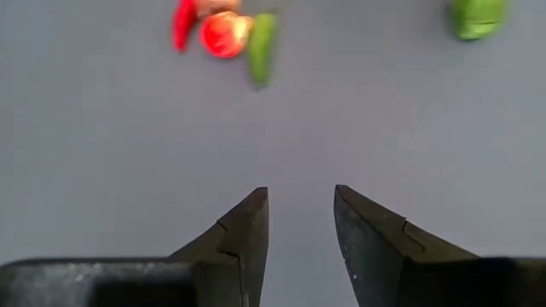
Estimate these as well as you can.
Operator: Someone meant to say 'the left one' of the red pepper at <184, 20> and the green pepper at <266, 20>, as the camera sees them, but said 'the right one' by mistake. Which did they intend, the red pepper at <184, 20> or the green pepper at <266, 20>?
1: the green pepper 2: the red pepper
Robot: 2
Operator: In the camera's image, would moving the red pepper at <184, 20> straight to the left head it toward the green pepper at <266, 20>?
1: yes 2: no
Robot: 2
